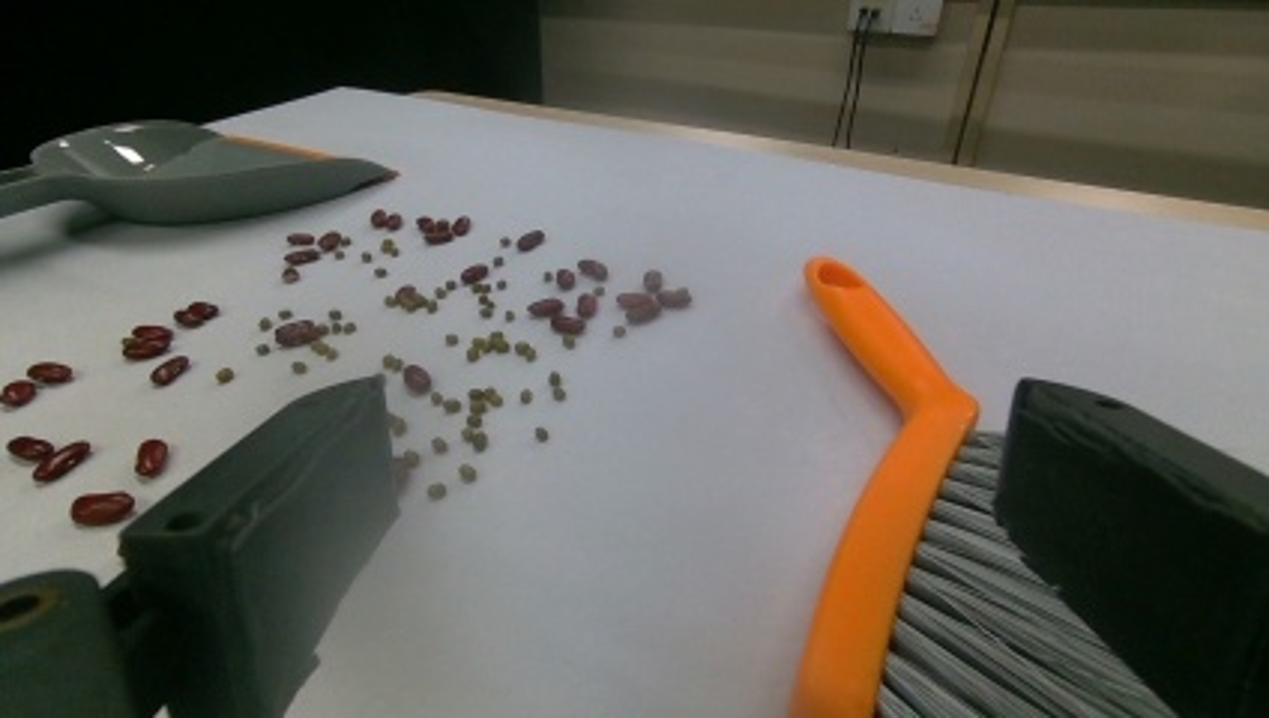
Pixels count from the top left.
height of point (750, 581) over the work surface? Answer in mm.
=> 0 millimetres
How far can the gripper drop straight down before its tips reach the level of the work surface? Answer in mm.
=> 69 millimetres
